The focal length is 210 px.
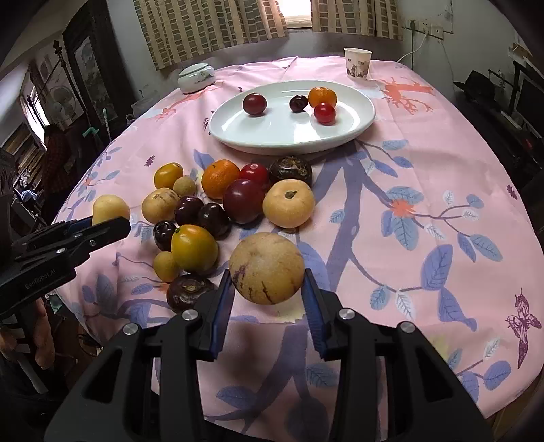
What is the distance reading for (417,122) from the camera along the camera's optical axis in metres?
0.25

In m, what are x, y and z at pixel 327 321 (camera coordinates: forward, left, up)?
(0.073, -0.023, -0.039)

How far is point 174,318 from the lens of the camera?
0.231 ft

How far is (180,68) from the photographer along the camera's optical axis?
1.08 metres

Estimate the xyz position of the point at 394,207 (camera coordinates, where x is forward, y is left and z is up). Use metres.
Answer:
(0.176, -0.121, 0.014)

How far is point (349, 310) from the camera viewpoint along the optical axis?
0.08m

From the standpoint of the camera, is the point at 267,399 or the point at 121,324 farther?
the point at 121,324

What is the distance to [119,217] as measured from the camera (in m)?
0.14

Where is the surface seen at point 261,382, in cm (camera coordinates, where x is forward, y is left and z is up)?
(9.7, 0.4, -9.5)

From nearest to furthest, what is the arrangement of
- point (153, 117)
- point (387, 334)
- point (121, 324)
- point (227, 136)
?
point (387, 334), point (121, 324), point (227, 136), point (153, 117)

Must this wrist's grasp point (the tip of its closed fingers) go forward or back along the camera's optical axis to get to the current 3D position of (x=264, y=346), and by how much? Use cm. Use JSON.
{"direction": "back", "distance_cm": 2.2}

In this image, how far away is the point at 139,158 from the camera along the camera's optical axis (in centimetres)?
34.8

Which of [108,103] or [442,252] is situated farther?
[108,103]

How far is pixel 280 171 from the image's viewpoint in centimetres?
20.5

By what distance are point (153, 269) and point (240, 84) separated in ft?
1.78

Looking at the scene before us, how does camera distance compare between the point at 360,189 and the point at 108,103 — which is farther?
the point at 108,103

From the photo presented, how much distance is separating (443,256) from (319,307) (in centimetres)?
13.8

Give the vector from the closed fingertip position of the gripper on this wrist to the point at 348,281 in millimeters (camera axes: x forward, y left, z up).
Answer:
(19, -60, -9)

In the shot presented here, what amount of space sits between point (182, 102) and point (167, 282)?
57.0 cm

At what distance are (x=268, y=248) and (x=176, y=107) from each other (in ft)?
1.91

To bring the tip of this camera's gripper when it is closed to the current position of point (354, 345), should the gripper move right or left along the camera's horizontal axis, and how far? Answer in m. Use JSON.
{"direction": "right", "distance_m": 0.028}

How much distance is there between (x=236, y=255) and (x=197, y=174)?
17.8cm

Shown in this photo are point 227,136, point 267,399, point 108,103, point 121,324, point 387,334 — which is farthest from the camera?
point 108,103

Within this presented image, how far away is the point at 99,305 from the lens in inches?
5.95

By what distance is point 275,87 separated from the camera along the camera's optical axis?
1.163 ft

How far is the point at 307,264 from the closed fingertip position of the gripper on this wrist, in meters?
0.05

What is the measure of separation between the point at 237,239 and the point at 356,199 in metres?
0.12
